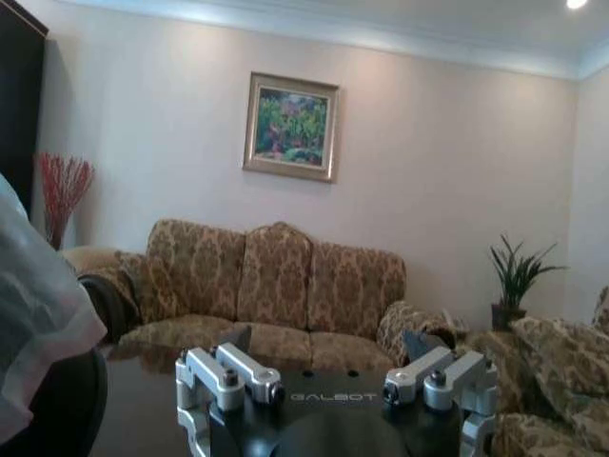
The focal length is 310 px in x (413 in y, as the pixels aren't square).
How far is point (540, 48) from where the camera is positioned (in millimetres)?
2871

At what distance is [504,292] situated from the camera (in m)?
2.589

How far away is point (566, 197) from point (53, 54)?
4.795 meters

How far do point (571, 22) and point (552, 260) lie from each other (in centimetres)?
154.9

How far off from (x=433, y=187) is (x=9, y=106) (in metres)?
3.564

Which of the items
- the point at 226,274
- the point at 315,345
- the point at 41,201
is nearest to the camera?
the point at 315,345

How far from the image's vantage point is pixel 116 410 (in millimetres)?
901

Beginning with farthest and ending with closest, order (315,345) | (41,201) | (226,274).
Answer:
(41,201), (226,274), (315,345)

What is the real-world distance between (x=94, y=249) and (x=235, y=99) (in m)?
1.466

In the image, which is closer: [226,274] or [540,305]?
[226,274]

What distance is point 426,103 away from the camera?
2.850 metres

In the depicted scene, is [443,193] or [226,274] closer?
[226,274]

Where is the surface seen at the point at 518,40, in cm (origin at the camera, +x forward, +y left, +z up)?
(281.8, -193.0, 132.6)

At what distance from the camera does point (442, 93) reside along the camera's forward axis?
286.0 cm

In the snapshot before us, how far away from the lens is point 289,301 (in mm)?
2393

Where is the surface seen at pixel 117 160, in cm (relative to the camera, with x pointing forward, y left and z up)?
(273.4, 169.2, 48.6)

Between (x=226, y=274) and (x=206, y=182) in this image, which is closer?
(x=226, y=274)

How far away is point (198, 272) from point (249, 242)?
43.0 centimetres

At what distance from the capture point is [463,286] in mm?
2782

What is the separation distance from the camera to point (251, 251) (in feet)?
8.110

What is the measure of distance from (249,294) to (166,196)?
106.0 centimetres

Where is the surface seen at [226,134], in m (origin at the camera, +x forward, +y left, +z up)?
(2.779, 0.726, 0.664)

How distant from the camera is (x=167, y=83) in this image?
2.774 m
